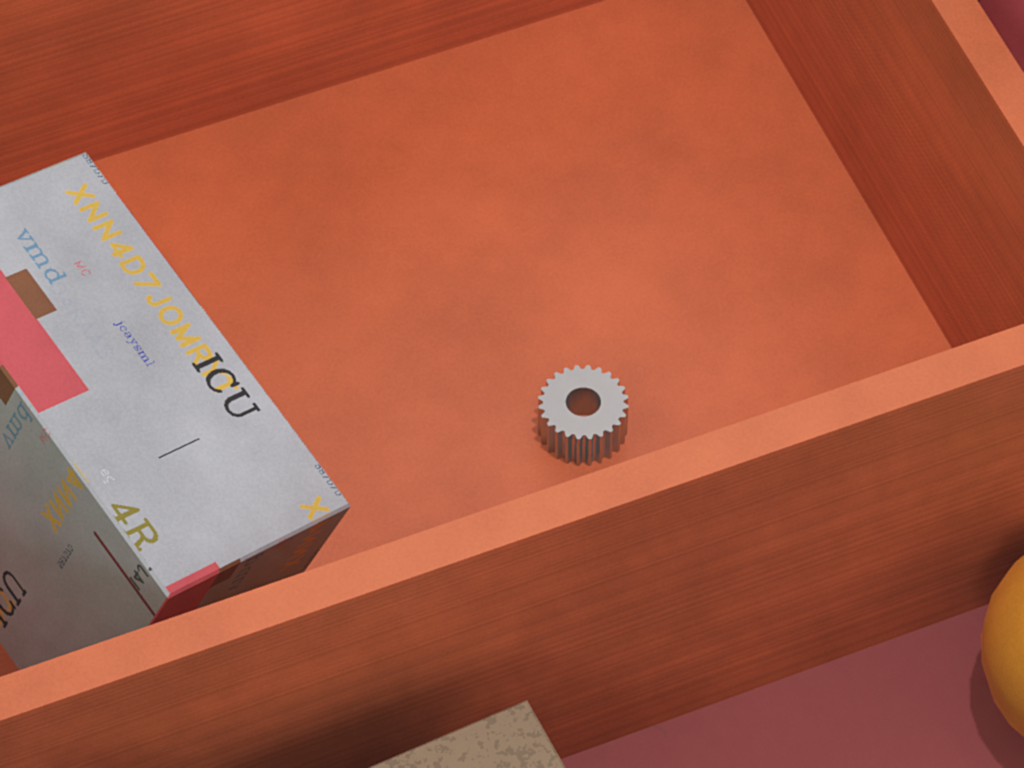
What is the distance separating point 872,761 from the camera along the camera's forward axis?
102.1 cm

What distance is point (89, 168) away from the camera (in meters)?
0.99

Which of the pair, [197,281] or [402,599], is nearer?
[402,599]

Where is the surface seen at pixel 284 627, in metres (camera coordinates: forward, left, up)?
(0.909, 0.056, -0.060)

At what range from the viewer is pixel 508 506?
0.93 metres

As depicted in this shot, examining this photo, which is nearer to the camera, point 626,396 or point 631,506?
point 631,506

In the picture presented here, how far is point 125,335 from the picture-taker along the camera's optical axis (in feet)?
3.15

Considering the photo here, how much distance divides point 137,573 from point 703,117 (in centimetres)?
30.0

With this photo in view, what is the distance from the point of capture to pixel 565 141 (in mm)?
1144

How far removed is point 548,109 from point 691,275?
0.255 feet

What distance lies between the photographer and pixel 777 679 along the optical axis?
103.5 centimetres

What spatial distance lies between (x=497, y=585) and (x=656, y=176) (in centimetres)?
23.8

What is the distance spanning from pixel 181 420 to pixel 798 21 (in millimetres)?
280

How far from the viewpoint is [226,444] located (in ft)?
3.13

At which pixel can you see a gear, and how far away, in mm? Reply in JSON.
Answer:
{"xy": [582, 430], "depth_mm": 1065}

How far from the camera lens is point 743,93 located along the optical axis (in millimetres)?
1155

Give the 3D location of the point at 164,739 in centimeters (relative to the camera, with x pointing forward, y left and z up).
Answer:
(92.9, 8.8, -9.0)

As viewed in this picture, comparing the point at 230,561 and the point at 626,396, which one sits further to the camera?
the point at 626,396
